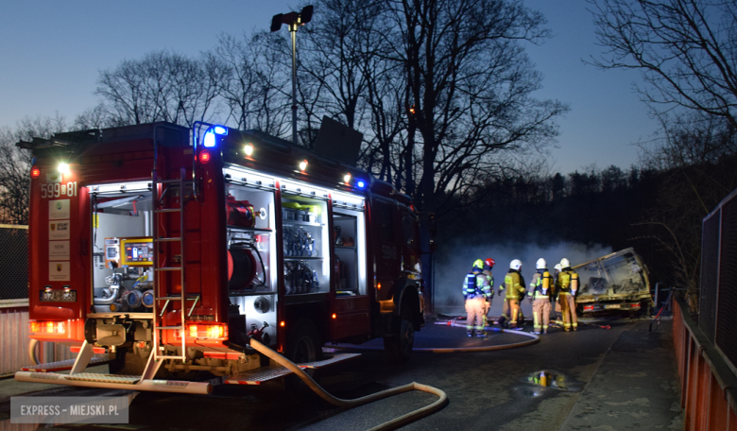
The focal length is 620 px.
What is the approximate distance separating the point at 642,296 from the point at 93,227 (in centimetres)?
1633

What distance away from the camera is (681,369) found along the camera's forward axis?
6891mm

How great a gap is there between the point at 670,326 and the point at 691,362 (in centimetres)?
1141

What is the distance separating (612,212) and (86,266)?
4749 cm

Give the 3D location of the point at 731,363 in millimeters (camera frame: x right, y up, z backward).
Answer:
(1839, -749, -3119)

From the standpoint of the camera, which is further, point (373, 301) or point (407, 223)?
point (407, 223)

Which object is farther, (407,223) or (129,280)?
(407,223)

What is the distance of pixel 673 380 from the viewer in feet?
25.7

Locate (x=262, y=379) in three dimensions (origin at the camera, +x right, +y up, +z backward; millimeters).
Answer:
(-983, -1516, -5695)

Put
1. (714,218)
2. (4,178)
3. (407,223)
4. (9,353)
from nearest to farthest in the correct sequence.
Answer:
(714,218) → (9,353) → (407,223) → (4,178)

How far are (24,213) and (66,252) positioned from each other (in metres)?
28.0

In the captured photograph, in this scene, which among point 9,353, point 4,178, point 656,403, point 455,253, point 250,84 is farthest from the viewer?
point 455,253

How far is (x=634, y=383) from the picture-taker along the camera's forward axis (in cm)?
752

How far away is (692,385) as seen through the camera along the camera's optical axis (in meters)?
5.05

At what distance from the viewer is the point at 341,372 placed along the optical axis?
9016 mm

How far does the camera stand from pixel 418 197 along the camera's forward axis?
66.1 feet

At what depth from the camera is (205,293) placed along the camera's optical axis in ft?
18.9

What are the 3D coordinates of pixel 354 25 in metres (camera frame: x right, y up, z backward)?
(-0.44, 6.16, -19.94)

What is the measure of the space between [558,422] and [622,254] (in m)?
14.6

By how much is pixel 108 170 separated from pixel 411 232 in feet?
19.3

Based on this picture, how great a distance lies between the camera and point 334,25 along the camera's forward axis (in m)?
20.0

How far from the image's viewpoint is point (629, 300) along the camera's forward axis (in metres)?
18.3

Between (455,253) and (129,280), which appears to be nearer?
(129,280)
